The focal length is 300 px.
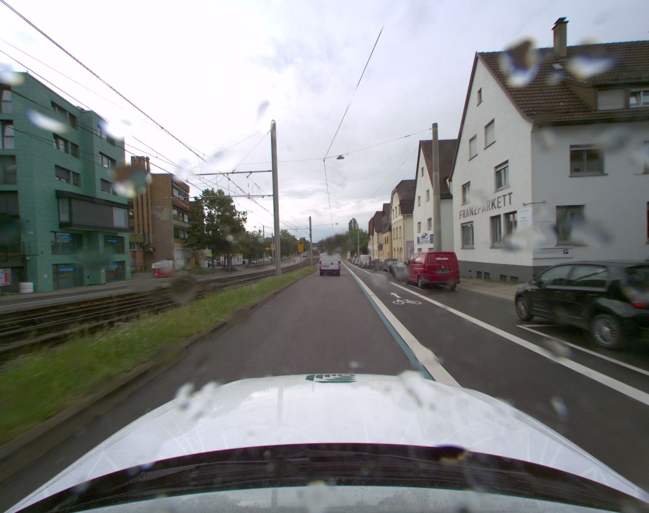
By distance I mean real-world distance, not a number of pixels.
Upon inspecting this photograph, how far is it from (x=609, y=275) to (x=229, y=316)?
794 centimetres

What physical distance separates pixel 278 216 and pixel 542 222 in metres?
14.5

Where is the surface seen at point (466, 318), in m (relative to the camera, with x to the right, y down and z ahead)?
(3.65, 1.57, 7.71)

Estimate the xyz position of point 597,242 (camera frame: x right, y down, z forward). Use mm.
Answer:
(12619, -622, 13890)

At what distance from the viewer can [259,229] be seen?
7755 centimetres

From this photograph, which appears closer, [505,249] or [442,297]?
[442,297]

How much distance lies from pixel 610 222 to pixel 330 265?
19.9m

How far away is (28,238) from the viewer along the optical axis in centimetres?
2545

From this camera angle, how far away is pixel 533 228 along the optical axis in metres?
14.1

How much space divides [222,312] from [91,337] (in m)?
2.84

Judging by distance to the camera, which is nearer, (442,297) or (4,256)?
(442,297)

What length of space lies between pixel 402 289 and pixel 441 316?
23.1 ft

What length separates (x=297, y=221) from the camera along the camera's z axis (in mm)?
34438

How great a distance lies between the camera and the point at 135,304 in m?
11.5

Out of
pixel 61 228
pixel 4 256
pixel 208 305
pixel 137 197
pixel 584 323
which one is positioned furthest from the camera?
pixel 137 197

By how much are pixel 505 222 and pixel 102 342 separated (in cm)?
1812

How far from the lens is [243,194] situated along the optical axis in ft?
73.2

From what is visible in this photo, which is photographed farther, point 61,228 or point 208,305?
point 61,228

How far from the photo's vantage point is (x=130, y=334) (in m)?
5.11

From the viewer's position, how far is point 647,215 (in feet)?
44.9

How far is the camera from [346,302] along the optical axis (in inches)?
433

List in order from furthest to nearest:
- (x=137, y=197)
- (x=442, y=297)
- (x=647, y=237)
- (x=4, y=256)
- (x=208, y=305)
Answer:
(x=137, y=197), (x=4, y=256), (x=647, y=237), (x=442, y=297), (x=208, y=305)

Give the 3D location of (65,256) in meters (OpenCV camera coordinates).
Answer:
(-24.57, 0.03, 28.82)
